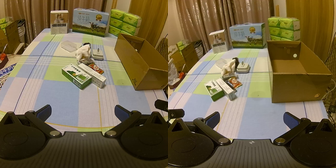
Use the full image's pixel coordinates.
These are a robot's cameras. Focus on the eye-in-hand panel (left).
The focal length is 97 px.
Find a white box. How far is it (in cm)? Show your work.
Position in the image: (93, 75)
Opposite edges: (77, 67), (104, 84)
Span in pixels = sqrt((104 - 77)^2 + (84 - 67)^2) = 32 px
Physical span: about 13.1 cm
Distance from the camera = focal length * physical span / span in pixels = 97 * 13.1 / 32 = 39.7 cm
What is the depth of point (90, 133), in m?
0.061
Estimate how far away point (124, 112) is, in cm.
10.5
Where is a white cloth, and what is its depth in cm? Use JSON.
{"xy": [84, 52], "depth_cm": 45.3}
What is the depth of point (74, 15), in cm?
62.1
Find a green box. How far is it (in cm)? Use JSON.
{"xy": [76, 76], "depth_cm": 36.2}
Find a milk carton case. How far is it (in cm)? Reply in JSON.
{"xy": [90, 22], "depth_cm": 65.1}
